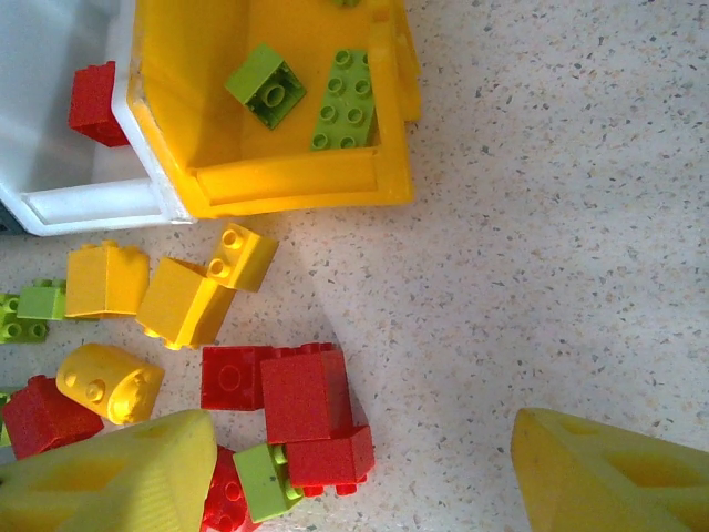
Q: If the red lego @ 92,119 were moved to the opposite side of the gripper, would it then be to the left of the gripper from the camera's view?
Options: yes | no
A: no
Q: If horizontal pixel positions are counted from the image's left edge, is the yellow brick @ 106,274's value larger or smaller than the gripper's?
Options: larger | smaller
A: smaller
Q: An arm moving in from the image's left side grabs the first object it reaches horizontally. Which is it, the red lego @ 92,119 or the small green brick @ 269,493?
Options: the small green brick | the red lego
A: the red lego
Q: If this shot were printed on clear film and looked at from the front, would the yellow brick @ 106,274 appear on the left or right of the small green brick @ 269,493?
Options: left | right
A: left
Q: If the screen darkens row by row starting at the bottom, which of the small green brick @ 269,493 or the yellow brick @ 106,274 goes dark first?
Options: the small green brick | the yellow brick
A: the small green brick
